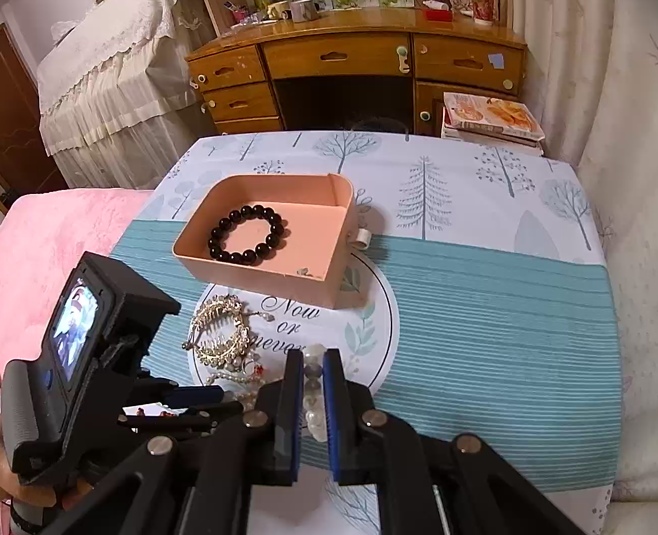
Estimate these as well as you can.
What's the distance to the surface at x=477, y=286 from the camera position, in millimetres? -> I'd say 269 mm.
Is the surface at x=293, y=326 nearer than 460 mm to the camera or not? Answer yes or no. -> yes
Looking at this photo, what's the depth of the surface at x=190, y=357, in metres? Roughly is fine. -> Roughly 0.27 m.
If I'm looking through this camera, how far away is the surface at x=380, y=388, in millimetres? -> Somewhere near 232 mm.
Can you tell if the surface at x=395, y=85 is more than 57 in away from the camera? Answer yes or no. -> no
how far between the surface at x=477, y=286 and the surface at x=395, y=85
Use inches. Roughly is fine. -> Around 38 in.
